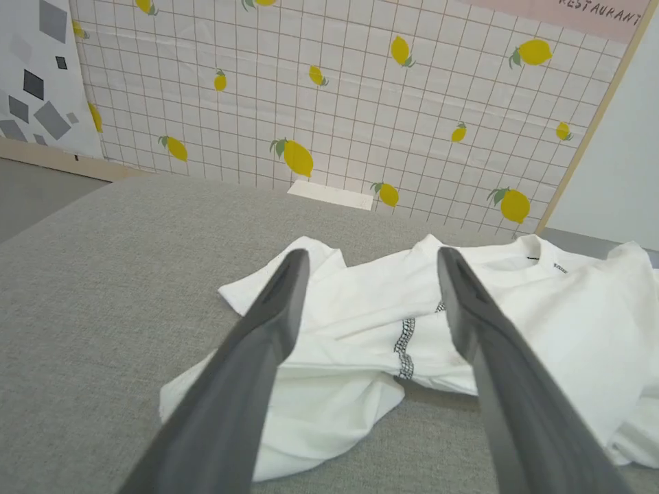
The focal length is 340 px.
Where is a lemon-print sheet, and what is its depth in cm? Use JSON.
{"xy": [417, 103], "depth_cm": 79.4}
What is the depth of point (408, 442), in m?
0.178
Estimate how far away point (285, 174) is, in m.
0.933
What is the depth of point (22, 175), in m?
1.003
